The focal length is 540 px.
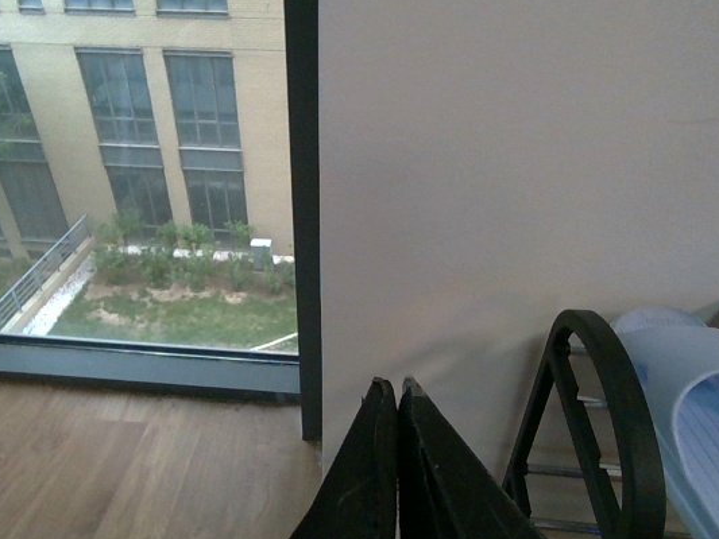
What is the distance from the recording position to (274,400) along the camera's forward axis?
3.317 feet

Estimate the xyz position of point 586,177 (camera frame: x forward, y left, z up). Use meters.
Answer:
(0.396, -0.165, 0.067)

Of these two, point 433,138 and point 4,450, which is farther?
point 4,450

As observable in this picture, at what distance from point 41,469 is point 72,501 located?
9.8cm

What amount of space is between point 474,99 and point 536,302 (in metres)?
0.18

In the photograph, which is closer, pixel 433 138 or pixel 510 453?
pixel 433 138

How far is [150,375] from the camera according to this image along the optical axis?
1.03 meters

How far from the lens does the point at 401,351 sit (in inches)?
19.63

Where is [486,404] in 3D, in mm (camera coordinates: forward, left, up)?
(525, -124, -133)

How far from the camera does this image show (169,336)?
40.35 inches

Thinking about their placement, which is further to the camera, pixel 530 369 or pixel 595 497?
pixel 530 369

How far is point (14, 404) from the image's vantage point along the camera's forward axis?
1.00 m

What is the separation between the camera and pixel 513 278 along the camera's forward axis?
446mm

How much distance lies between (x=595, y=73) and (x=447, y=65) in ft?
0.32

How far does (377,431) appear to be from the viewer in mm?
78

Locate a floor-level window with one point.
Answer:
[104, 152]

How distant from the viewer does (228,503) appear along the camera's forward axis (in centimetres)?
84.0

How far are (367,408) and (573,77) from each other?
34.3 cm
